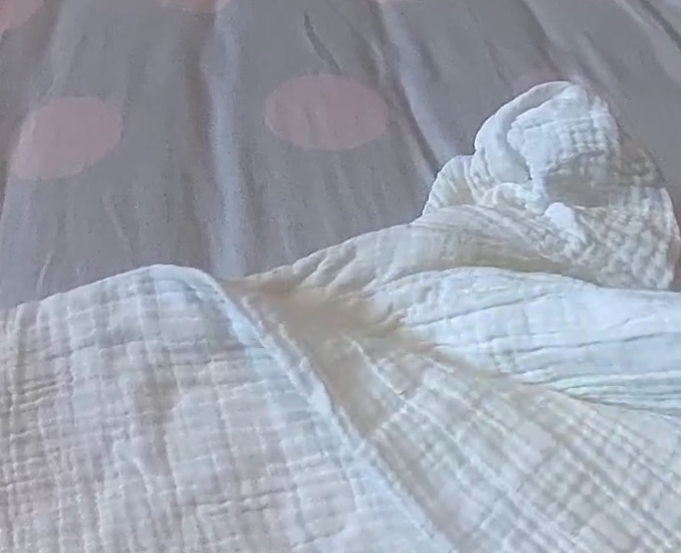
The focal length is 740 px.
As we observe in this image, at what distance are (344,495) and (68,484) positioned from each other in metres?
0.101

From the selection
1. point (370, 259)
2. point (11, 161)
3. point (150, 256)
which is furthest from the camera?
point (11, 161)

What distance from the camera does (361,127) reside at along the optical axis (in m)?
0.414

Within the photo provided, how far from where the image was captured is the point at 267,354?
27.3cm

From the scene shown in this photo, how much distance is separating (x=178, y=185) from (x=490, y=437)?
0.219 m

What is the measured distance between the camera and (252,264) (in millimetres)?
342

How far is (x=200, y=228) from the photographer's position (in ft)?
1.176

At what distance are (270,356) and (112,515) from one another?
0.268 ft

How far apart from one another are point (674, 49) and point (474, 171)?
28.9 centimetres

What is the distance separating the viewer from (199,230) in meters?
0.357

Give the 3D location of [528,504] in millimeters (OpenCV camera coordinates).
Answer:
(59, 72, 224)

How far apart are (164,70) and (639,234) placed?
303mm

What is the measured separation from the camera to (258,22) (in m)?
0.491

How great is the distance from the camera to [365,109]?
0.425 metres

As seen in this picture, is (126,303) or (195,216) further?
(195,216)

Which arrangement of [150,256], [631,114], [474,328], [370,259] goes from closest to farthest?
[474,328]
[370,259]
[150,256]
[631,114]

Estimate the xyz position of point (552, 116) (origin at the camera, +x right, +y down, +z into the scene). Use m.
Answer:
(0.089, -0.072, 0.311)

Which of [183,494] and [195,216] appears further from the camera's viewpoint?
[195,216]

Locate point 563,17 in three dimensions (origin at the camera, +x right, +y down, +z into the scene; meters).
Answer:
(0.159, -0.202, 0.525)

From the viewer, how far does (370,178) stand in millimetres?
385

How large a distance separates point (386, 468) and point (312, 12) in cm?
36.7

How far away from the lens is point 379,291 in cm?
28.3

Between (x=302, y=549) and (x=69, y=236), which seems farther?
(x=69, y=236)
